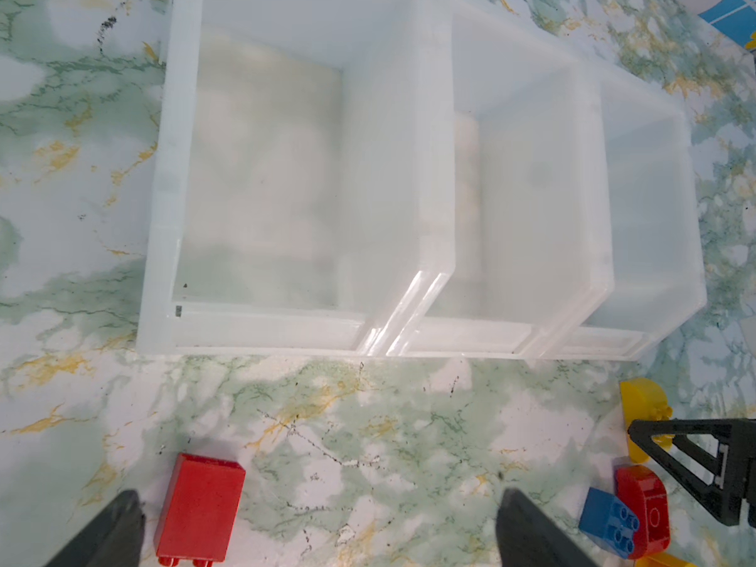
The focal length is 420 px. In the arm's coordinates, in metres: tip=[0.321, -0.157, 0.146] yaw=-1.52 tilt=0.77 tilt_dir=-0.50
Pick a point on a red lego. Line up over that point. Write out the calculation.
Red lego: pixel (206, 480)
Going straight down, the gripper lands at: (193, 421)
Offset right in the image ≈ 0.004 m
Offset up in the image ≈ -0.024 m
Image right, in the arm's axes = (cos(yaw), sin(yaw)) = (cos(-1.52), sin(-1.52)) = (0.051, -0.999)
Image up, in the arm's axes = (-sin(yaw), cos(yaw)) = (0.999, 0.051)
Move = offset right · image right + offset up · image up = 0.004 · (0.051, -0.999) + (-0.024) · (0.999, 0.051) = (-0.024, -0.005) m
Target = tip + move = (0.321, -0.157) + (-0.024, -0.005) = (0.297, -0.162) m
Length of the move = √((-0.024)² + (-0.005)²) = 0.025 m
Already lined up (within 0.02 m)? 0.025 ≥ 0.02, so no
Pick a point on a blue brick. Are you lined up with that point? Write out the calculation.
Blue brick: pixel (607, 520)
Going straight down, the gripper lands at: (193, 421)
Offset right in the image ≈ 0.299 m
Offset up in the image ≈ -0.087 m
Image right, in the arm's axes = (cos(yaw), sin(yaw)) = (cos(-1.52), sin(-1.52)) = (0.051, -0.999)
Image up, in the arm's axes = (-sin(yaw), cos(yaw)) = (0.999, 0.051)
Move = offset right · image right + offset up · image up = 0.299 · (0.051, -0.999) + (-0.087) · (0.999, 0.051) = (-0.072, -0.303) m
Target = tip + move = (0.321, -0.157) + (-0.072, -0.303) = (0.249, -0.460) m
Length of the move = √((-0.072)² + (-0.303)²) = 0.311 m
Lined up (within 0.02 m)? 0.311 ≥ 0.02, so no
